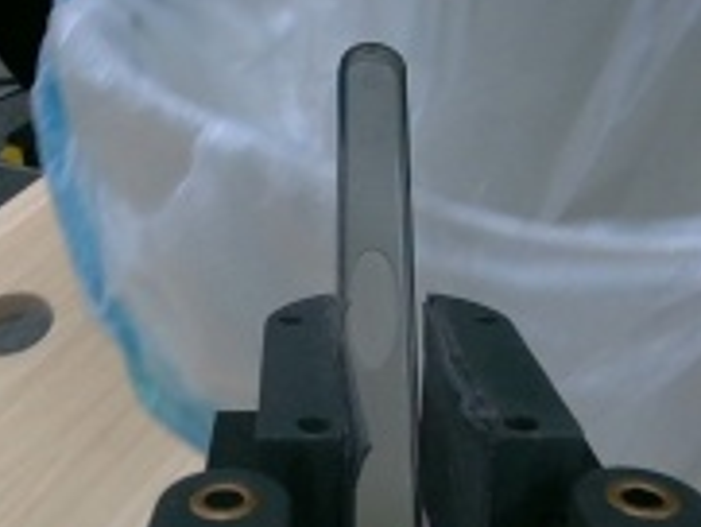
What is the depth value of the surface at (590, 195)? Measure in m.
roughly 0.333 m
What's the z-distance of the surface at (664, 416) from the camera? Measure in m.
roughly 0.180 m
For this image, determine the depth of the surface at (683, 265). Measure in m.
roughly 0.154 m
